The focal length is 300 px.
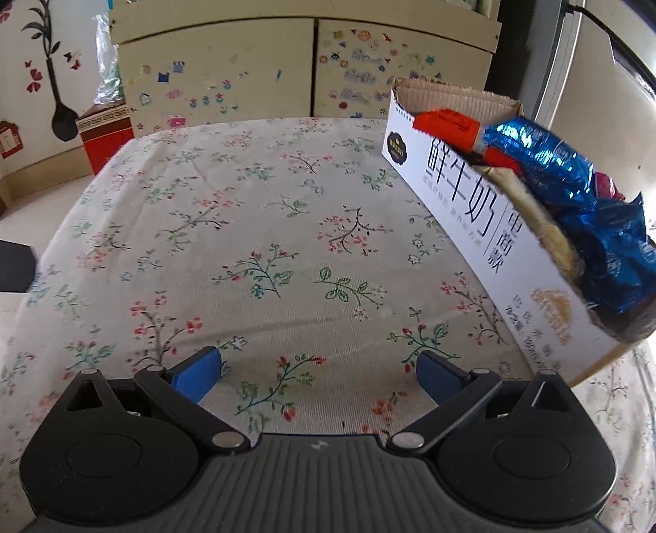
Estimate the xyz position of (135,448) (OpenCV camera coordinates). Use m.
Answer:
(-0.037, 0.034, 0.047)

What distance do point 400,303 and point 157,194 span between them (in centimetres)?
23.5

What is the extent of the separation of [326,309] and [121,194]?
0.782ft

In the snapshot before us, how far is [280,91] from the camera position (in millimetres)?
354

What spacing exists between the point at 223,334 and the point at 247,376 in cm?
2.9

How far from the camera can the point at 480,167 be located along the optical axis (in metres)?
0.194

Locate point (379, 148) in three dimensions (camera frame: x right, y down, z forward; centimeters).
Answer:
(7.1, -15.4, 32.8)

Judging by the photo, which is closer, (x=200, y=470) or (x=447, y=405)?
(x=200, y=470)

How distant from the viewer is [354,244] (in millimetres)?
216

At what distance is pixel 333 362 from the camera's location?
0.519ft

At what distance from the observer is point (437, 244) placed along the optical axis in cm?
21.8

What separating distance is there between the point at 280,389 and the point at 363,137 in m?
0.321

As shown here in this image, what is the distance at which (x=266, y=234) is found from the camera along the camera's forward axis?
0.219 m

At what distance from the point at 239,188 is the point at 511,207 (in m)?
0.217

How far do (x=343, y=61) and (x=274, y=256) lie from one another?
307mm

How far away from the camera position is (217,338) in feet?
0.534

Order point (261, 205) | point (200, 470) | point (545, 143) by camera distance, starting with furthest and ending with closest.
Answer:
point (261, 205) → point (545, 143) → point (200, 470)

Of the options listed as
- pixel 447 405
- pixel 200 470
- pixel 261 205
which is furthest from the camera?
pixel 261 205

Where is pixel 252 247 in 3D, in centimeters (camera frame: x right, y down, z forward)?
(-4.6, -2.3, 21.0)

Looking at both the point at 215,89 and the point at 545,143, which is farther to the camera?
the point at 215,89

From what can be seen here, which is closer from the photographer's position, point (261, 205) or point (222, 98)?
point (261, 205)

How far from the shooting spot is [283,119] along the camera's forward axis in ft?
1.268

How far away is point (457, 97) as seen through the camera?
266mm
